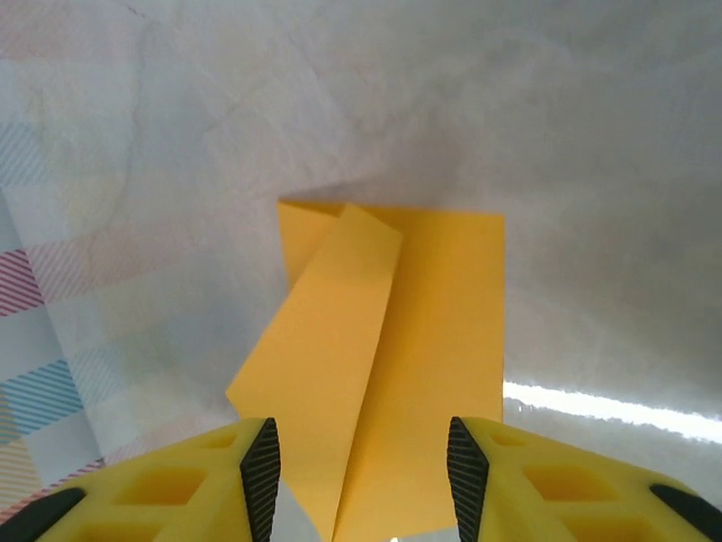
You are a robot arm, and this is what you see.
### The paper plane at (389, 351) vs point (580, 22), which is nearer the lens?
point (580, 22)

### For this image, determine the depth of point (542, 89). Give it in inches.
3.9

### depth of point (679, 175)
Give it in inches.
3.4

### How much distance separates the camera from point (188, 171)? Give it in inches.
8.6

